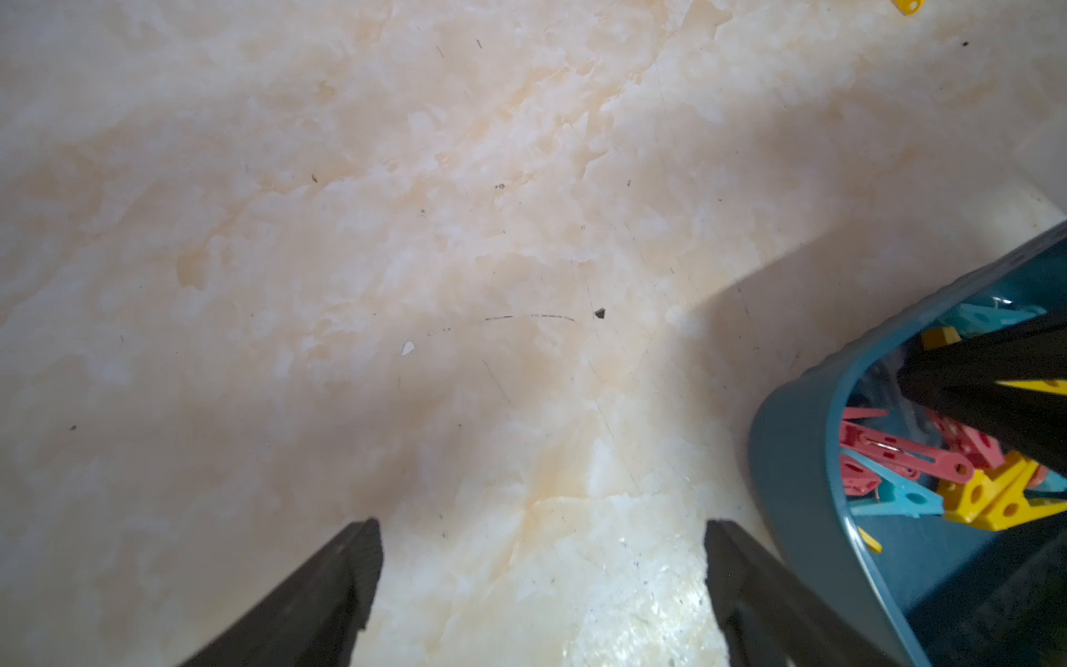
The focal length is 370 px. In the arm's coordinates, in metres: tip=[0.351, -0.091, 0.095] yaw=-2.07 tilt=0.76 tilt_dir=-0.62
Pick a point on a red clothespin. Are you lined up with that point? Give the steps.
Red clothespin: at (879, 446)
Going straight down, the gripper lands at: (514, 497)
Offset right in the image: about 0.185 m
Offset up in the image: about 0.020 m
Image right, in the arm's axes = (cos(yaw), sin(yaw)) = (cos(-2.07), sin(-2.07)) = (-0.479, -0.878)
Image up, in the arm's axes = (-sin(yaw), cos(yaw)) = (0.878, -0.479)
Move = offset right * image right + offset up * image up = 0.185 * (-0.479, -0.878) + 0.020 * (0.878, -0.479) = (-0.071, -0.172) m
New position = tip + move = (0.351, -0.091) + (-0.071, -0.172) = (0.280, -0.263) m
Length of the move = sqrt((-0.071)^2 + (-0.172)^2) = 0.186 m
Lined up (within 0.02 m)? 0.186 >= 0.02, so no
